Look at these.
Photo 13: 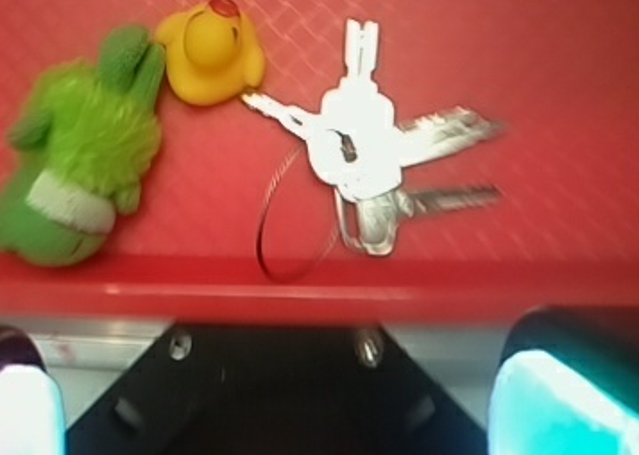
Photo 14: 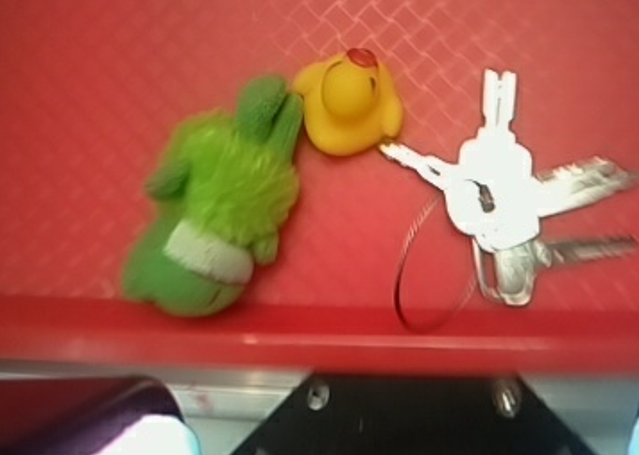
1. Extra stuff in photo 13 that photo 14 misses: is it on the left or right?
Right
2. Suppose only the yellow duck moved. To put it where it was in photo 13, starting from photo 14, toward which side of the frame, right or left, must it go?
Left
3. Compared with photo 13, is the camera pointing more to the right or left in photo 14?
Left
